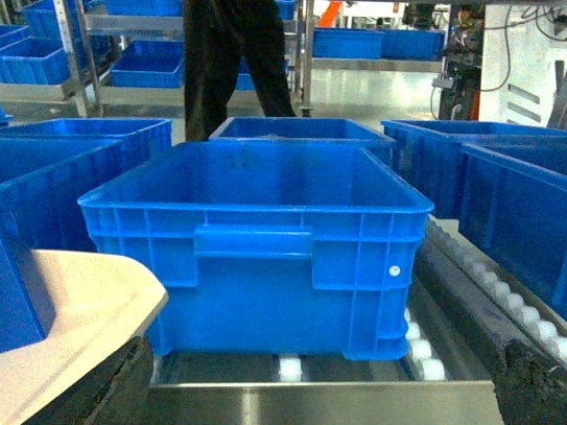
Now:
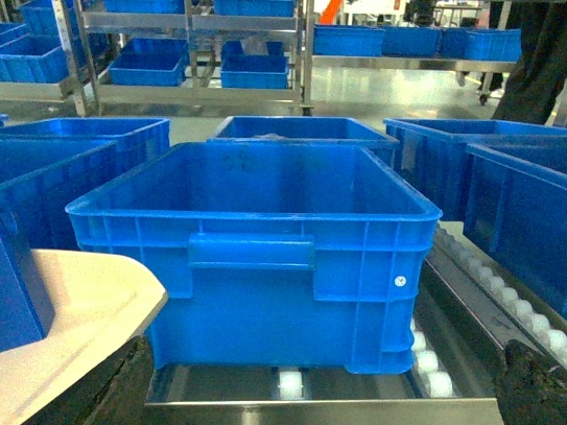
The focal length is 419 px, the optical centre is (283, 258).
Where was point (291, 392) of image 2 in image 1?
[291, 376]
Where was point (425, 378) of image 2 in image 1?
[419, 365]
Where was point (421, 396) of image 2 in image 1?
[415, 380]
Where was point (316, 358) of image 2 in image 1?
[315, 345]
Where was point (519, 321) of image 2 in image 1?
[510, 313]
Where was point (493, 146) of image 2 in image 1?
[487, 146]
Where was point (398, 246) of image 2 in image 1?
[392, 237]
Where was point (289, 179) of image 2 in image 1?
[289, 177]
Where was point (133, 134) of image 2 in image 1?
[136, 133]
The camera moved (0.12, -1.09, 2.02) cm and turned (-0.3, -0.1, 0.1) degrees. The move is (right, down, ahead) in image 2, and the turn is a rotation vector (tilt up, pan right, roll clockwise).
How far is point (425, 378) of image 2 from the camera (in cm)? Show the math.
Same point in image 1: (419, 365)
Lens distortion: small
Without the rotation = (419, 365) rotated by (0.3, 0.1, -0.1) degrees = (420, 362)
Parallax in y = 362 − 378 = -16 px
Pixels from centre = 362 − 258 = 104 px
Depth = (focal length × move down − pixels from centre × move ahead) ÷ parallax = (419 × (-1.09) − 104 × 2.02) ÷ (-16) = (-456.71 − 210.08) ÷ (-16) = -666.79 ÷ (-16) = 41.7 cm
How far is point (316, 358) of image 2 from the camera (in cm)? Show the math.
Same point in image 1: (315, 345)
Lens distortion: small
Without the rotation = (315, 345) rotated by (0.3, 0.1, -0.1) degrees = (316, 343)
Parallax in y = 343 − 358 = -15 px
Pixels from centre = 343 − 258 = 85 px
Depth = (focal length × move down − pixels from centre × move ahead) ÷ parallax = (419 × (-1.09) − 85 × 2.02) ÷ (-15) = (-456.71 − 171.7) ÷ (-15) = -628.41 ÷ (-15) = 41.9 cm
